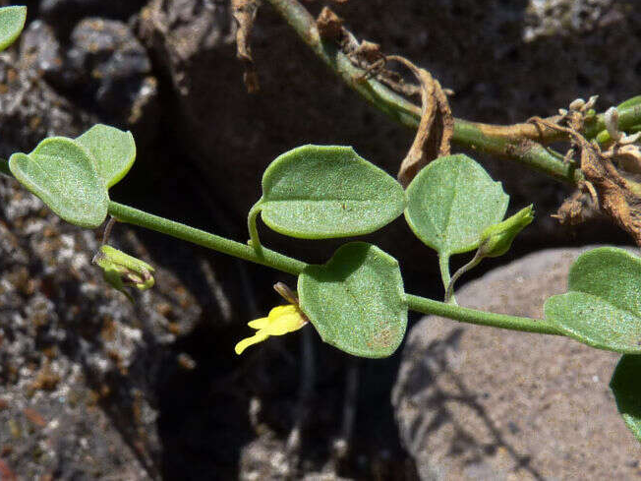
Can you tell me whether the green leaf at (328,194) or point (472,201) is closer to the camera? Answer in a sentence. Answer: Pretty sure it's the green leaf at (328,194).
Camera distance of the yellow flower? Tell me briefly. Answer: Approximately 14.8 centimetres.
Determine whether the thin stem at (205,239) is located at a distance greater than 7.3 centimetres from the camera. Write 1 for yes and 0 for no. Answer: 1
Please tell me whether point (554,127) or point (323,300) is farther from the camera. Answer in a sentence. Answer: Point (554,127) is further.
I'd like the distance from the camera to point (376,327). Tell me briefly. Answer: Around 14.4 centimetres.
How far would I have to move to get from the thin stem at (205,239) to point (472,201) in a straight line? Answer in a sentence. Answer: I'd say 4.6 centimetres.
